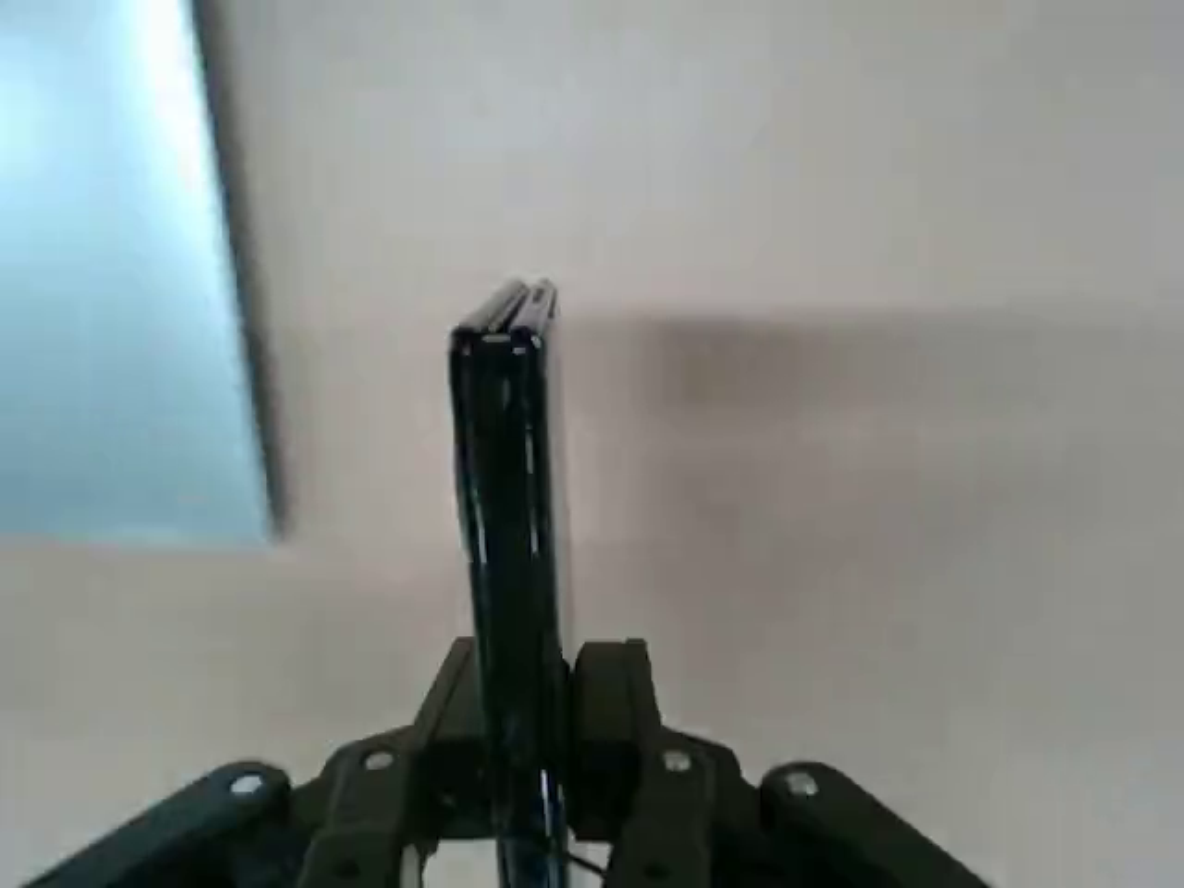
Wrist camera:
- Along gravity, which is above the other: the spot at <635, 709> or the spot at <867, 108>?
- The spot at <635, 709>
